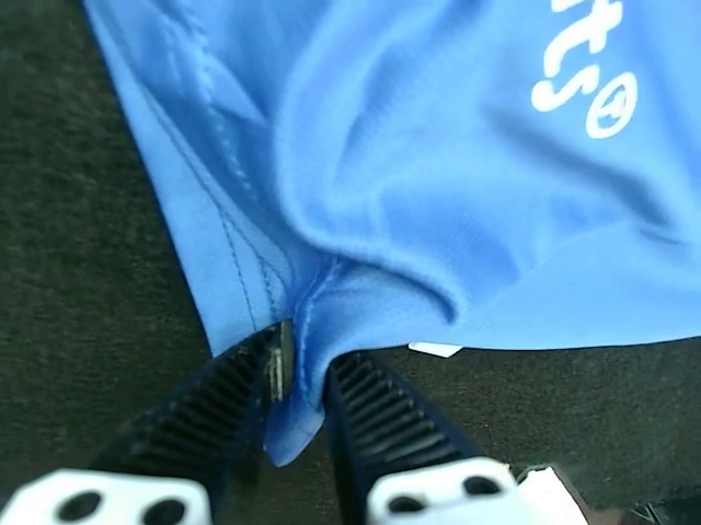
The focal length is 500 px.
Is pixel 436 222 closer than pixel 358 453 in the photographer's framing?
No

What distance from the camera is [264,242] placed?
0.122 meters

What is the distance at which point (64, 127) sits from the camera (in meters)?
0.112

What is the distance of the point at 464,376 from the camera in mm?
166

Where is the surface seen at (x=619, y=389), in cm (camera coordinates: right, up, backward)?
(10.0, -4.8, -17.8)

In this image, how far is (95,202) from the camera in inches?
4.79

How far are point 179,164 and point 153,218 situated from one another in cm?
1.9

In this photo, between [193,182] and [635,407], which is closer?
[193,182]

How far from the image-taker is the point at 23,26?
101 millimetres

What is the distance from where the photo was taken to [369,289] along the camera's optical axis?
12.8 centimetres

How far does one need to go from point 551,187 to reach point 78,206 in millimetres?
120

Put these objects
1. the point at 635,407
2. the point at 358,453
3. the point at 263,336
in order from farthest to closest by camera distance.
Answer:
the point at 635,407 > the point at 263,336 > the point at 358,453

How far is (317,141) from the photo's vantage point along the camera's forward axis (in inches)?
4.37

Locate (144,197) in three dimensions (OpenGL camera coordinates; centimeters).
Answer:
(-4.7, 1.4, -12.1)

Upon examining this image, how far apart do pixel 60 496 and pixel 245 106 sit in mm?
78

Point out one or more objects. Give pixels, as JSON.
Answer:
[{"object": "small white tag", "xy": [437, 350]}]

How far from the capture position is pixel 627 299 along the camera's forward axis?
5.80 inches

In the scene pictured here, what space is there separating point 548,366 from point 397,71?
113 mm
